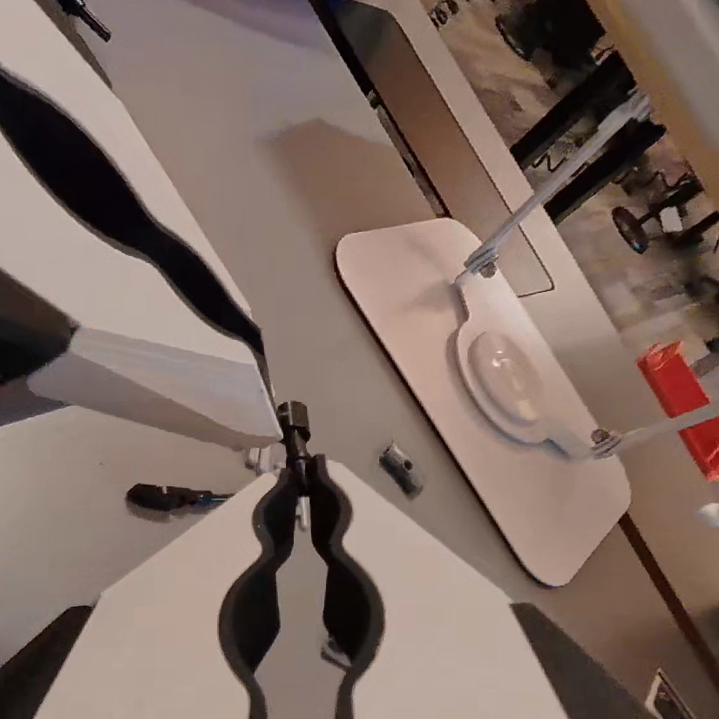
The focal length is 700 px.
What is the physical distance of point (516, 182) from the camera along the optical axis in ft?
2.099

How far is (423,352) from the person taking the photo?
40.5cm

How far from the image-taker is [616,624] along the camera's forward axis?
39.6cm

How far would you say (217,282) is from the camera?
0.465 feet

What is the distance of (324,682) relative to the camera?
24.4 cm

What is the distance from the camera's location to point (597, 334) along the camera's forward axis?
1.956 ft
